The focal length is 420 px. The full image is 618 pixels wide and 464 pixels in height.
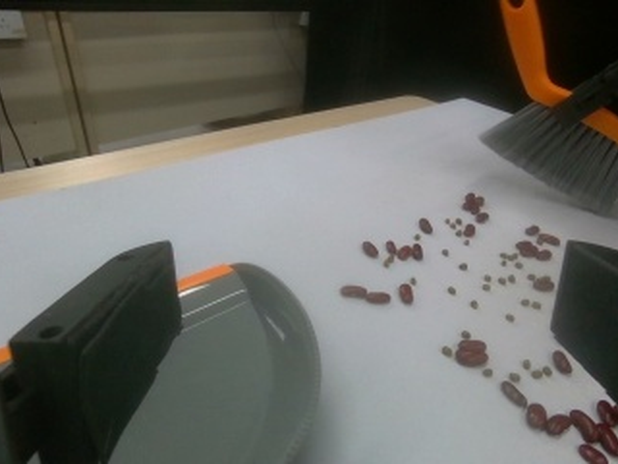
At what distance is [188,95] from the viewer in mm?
1499

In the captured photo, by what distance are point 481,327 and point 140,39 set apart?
1.399 m

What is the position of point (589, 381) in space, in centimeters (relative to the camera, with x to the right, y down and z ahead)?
(15.2, 8.1, 22.1)

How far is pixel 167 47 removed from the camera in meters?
1.373

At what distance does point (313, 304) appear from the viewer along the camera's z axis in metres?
0.257

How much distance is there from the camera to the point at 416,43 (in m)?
1.302

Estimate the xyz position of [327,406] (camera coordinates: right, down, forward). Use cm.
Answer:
(0.9, 8.4, 19.9)

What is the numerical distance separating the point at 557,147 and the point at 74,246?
0.401 metres

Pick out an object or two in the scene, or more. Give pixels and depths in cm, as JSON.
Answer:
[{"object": "bristles", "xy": [562, 157], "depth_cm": 36.9}]

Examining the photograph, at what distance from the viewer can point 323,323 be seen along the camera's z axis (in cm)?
24.5

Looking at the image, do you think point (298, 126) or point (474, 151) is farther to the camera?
point (298, 126)

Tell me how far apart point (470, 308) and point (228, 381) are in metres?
0.155

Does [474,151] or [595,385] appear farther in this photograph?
[474,151]

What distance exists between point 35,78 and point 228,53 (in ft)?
2.045

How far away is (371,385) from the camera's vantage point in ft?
0.693

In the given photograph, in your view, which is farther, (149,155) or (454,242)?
(149,155)

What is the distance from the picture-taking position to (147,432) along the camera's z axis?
0.596 ft

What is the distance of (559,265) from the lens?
0.309m
